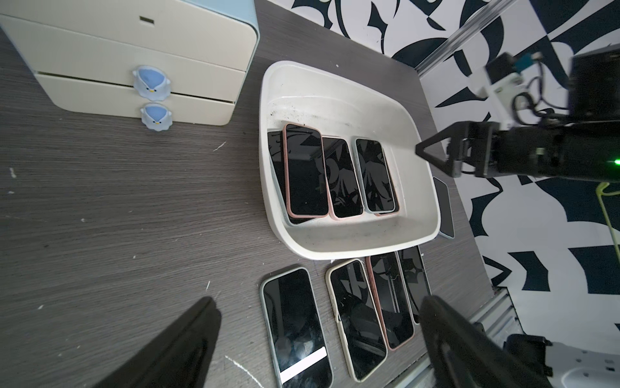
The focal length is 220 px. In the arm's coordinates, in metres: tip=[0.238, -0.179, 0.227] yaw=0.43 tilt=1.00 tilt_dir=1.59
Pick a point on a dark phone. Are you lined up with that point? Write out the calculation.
Dark phone: pixel (347, 205)
Where the gripper would land if lowered straight down: (223, 297)
Offset right in the picture ≈ 0.187 m
Offset up in the picture ≈ 0.137 m
Picture right, in the arm's axes = (cos(yaw), sin(yaw)) = (cos(0.43), sin(0.43)) = (0.909, 0.417)
Picture up, in the arm's axes = (-sin(yaw), cos(yaw)) = (-0.417, 0.909)
Move = offset right * picture right + offset up * picture up = 0.187 * (0.909, 0.417) + 0.137 * (-0.417, 0.909) = (0.113, 0.203) m
New position = tip + move = (0.238, -0.179) + (0.113, 0.203) = (0.351, 0.024) m
Distance to move = sqrt(0.113^2 + 0.203^2) = 0.232 m
Lined up (within 0.02 m)? 0.232 >= 0.02, so no
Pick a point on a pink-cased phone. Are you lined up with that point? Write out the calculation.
Pink-cased phone: pixel (287, 183)
Where the gripper would land if lowered straight down: (223, 297)
Offset right in the picture ≈ 0.067 m
Offset up in the picture ≈ 0.146 m
Picture right, in the arm's axes = (cos(yaw), sin(yaw)) = (cos(0.43), sin(0.43)) = (0.909, 0.417)
Picture up, in the arm's axes = (-sin(yaw), cos(yaw)) = (-0.417, 0.909)
Move = offset right * picture right + offset up * picture up = 0.067 * (0.909, 0.417) + 0.146 * (-0.417, 0.909) = (0.000, 0.161) m
New position = tip + move = (0.238, -0.179) + (0.000, 0.161) = (0.238, -0.018) m
Distance to move = sqrt(0.000^2 + 0.161^2) = 0.161 m
Lined up (within 0.02 m)? 0.161 >= 0.02, so no
